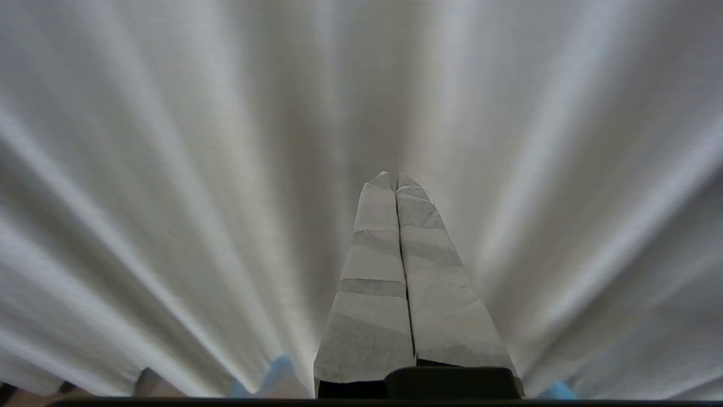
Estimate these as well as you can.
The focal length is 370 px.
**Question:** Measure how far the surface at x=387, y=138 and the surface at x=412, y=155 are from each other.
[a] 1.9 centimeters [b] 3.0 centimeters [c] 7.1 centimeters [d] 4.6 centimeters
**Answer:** [b] 3.0 centimeters

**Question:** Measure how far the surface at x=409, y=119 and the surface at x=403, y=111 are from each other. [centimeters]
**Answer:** 0.9 centimeters

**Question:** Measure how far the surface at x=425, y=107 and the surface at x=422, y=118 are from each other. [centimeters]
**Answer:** 1.1 centimeters

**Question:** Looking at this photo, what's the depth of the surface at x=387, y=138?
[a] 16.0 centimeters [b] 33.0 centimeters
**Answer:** [b] 33.0 centimeters

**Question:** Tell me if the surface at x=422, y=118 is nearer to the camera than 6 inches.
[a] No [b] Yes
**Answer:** [a] No

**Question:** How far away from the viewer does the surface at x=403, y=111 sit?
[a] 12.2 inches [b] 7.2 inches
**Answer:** [a] 12.2 inches

